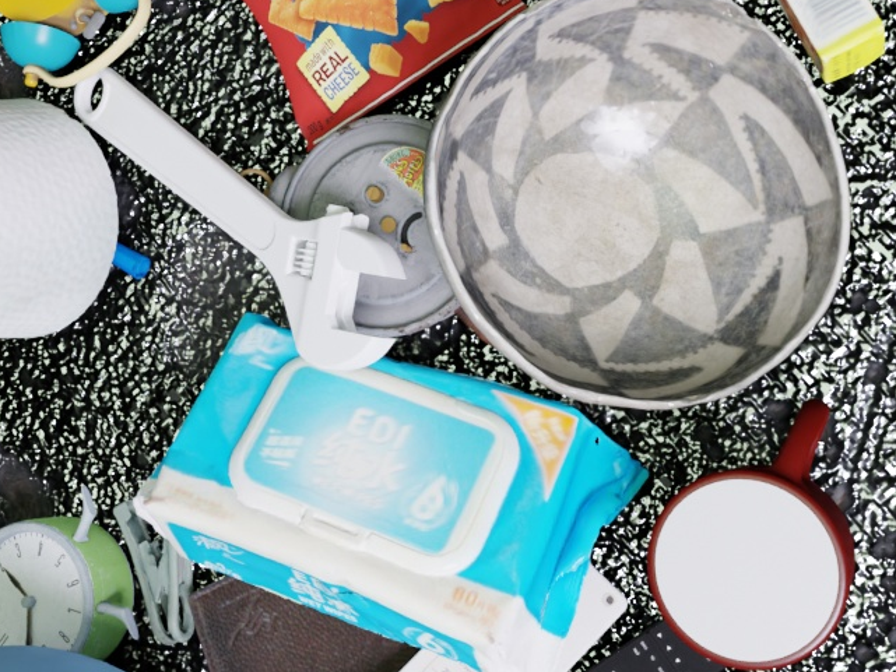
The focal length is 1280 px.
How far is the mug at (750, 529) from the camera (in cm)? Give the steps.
Edge pixels: (803, 406), (801, 659)
Real size: about 10.2 cm
Apparent size = sqrt((803 - 801)^2 + (659 - 406)^2) = 253 px
Distance = focal length * real size / apparent size = 1280 * 10.2 / 253 = 51.6 cm
